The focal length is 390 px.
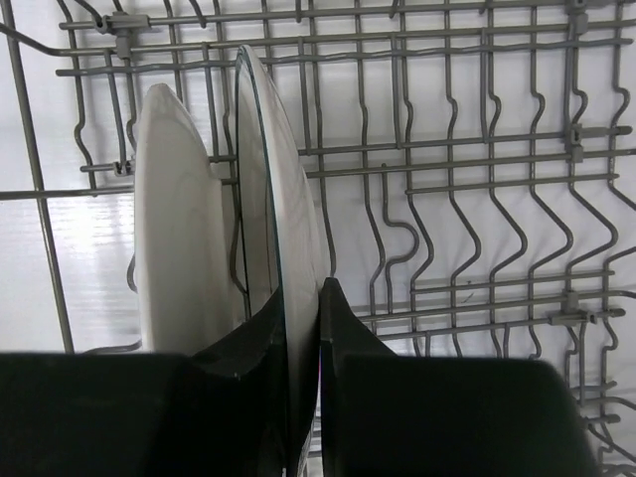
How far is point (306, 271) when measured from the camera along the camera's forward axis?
112 mm

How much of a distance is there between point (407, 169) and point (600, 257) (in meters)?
0.159

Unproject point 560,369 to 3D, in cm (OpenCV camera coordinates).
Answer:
(17.7, 10.1, 29.2)

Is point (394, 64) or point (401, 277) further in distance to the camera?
point (401, 277)

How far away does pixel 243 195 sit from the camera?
232mm

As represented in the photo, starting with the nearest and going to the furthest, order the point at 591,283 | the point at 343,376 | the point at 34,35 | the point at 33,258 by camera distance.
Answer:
1. the point at 343,376
2. the point at 34,35
3. the point at 33,258
4. the point at 591,283

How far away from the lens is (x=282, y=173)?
111 millimetres

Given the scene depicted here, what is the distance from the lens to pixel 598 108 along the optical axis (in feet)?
0.870

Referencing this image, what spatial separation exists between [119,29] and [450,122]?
8.55 inches

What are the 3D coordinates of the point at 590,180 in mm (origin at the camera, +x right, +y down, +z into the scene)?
(186, -39, 272)

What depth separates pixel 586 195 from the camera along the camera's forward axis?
27.4 centimetres

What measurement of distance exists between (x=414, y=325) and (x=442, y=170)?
11.0 centimetres

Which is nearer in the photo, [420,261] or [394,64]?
[394,64]

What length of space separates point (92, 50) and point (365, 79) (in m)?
0.170

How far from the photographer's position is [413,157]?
26.2cm

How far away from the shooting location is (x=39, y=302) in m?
0.261

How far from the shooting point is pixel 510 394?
0.104 ft

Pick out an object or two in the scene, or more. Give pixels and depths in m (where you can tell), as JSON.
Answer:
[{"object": "pale plate", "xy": [174, 220]}, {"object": "dark-rimmed plate", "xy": [283, 169], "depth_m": 0.112}]
